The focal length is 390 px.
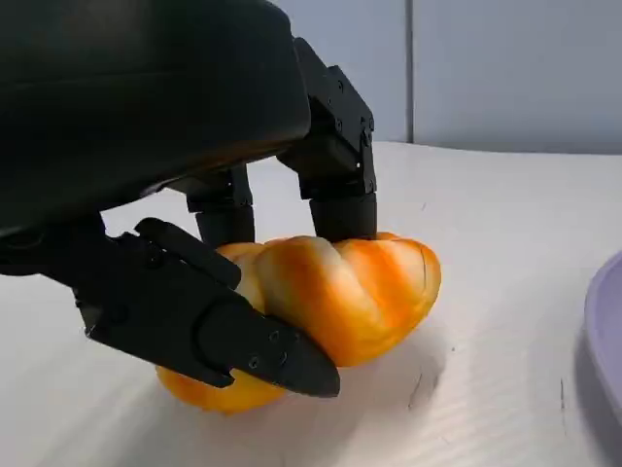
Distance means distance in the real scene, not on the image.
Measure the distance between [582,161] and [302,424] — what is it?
34.5 cm

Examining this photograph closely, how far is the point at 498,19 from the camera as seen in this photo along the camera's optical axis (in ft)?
1.08

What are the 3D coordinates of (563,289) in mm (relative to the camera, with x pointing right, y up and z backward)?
(125, -28, -192)

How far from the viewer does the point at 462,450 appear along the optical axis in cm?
12.7

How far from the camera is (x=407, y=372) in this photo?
0.16 metres

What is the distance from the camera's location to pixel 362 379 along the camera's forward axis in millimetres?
157

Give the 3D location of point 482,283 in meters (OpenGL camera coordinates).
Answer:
(0.089, -0.026, -0.203)

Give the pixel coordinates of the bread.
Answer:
(339,292)

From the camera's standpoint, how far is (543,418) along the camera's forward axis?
0.440ft

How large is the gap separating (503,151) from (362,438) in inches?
13.62

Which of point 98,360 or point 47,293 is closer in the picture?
point 98,360

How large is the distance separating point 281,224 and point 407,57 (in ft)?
0.74

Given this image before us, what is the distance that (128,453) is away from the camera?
5.47 inches

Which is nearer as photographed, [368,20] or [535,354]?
[535,354]

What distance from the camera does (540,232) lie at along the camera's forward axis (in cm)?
24.2

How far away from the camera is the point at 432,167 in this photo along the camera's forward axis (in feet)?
1.20

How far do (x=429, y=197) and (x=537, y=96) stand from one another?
0.15 meters

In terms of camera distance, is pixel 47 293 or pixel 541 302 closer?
pixel 541 302
